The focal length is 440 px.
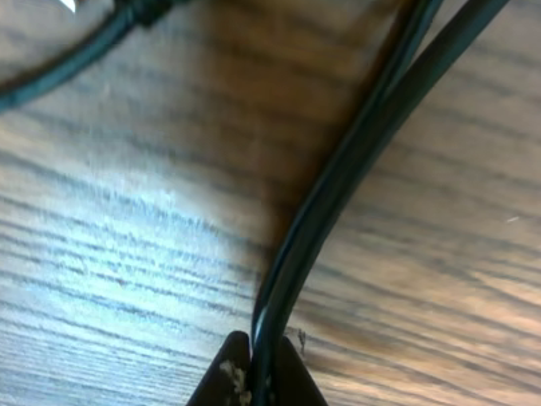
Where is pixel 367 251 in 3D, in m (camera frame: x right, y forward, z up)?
(0.023, 0.105, -0.012)

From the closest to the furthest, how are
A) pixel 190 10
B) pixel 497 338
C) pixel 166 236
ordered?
pixel 190 10 < pixel 166 236 < pixel 497 338

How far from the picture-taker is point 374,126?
0.284 ft

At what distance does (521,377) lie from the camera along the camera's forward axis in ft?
0.438

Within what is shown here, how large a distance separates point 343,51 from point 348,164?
22 mm

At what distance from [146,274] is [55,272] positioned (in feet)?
0.071

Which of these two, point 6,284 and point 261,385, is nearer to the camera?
point 261,385

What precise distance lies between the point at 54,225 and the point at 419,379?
4.37 inches

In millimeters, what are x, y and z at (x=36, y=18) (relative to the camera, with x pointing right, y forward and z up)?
(-41, 75, 33)

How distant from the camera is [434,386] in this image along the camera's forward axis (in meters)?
0.133

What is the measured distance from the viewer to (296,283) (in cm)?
10.2

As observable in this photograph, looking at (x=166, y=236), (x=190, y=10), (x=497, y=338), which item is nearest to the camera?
(x=190, y=10)

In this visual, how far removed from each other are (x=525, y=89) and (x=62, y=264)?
108mm

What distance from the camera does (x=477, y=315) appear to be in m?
0.119

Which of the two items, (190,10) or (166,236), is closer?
(190,10)

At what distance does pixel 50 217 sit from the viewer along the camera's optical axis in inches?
3.76

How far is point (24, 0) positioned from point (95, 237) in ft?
0.163

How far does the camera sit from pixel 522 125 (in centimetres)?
9.1

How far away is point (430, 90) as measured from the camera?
0.277 ft

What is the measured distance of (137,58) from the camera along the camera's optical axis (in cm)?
8.0

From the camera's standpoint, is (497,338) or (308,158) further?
(497,338)

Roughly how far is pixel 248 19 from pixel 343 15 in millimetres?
17

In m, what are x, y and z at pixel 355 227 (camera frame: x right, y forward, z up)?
(0.020, 0.102, -0.006)
